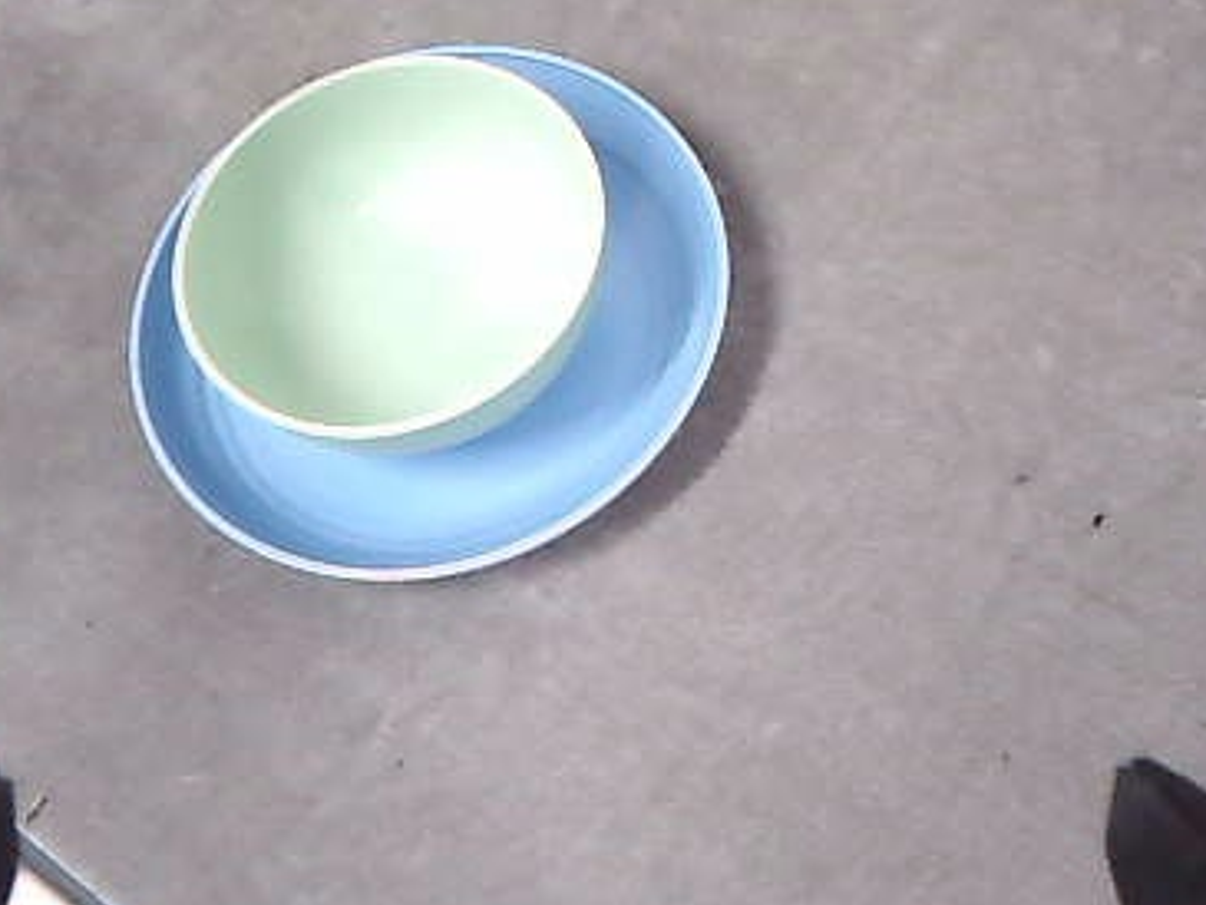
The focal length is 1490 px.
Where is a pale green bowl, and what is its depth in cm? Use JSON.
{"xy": [391, 242], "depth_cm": 50.7}
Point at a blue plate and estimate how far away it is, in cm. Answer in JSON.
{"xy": [312, 506], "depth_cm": 47.7}
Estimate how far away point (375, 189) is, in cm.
50.4
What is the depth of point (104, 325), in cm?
53.3
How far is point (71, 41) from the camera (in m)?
0.593
